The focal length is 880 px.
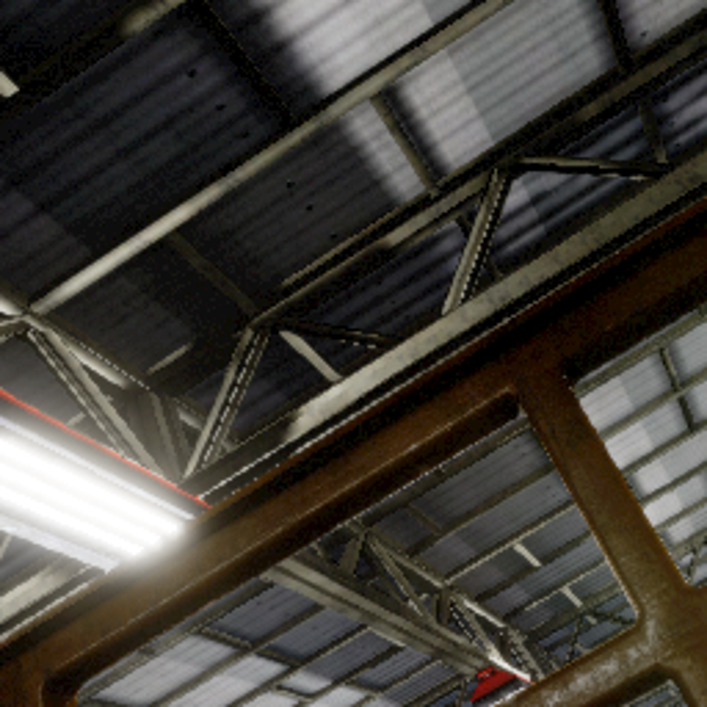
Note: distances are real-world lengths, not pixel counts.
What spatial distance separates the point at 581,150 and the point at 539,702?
550 cm

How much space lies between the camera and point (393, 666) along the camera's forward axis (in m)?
11.2

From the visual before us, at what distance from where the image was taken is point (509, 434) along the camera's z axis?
8.13m

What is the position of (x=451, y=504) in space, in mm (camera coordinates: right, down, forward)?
(994, 1519, 8812)

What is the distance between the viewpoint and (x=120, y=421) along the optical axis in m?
5.74

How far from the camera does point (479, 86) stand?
5572 millimetres

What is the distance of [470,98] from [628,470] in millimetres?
5191

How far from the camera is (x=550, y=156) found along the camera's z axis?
18.4ft

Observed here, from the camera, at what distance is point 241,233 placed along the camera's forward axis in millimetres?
5850

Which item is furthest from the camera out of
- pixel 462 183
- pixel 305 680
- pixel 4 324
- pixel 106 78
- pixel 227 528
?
pixel 305 680

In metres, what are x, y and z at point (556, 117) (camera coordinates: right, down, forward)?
(1.32, -1.48, 5.79)

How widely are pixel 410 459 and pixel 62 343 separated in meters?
4.65

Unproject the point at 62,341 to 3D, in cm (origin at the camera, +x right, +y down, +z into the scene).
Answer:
(-163, -2, 573)

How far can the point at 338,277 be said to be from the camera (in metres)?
6.07

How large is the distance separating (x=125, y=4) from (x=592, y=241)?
259 centimetres

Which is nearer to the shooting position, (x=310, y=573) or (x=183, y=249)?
(x=183, y=249)

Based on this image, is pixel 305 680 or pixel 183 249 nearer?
pixel 183 249

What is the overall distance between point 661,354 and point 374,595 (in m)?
3.42

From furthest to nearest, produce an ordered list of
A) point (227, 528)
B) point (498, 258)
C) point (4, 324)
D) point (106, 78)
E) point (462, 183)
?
1. point (498, 258)
2. point (462, 183)
3. point (4, 324)
4. point (106, 78)
5. point (227, 528)

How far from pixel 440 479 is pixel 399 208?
312cm

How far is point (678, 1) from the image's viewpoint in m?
5.52

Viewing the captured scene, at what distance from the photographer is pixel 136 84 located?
16.6 ft

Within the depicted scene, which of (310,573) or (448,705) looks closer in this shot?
(310,573)
